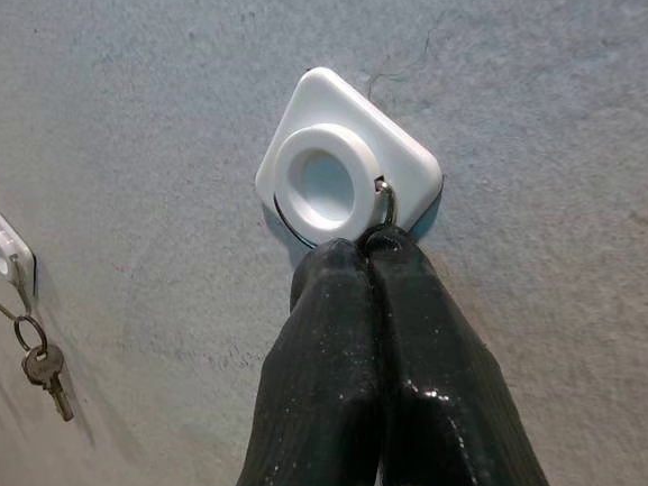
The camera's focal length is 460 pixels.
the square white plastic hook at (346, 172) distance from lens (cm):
10.3
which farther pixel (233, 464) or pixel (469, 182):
pixel (233, 464)
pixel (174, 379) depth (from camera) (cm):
20.1
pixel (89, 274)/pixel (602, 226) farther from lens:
pixel (89, 274)
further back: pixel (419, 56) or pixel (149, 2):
pixel (149, 2)
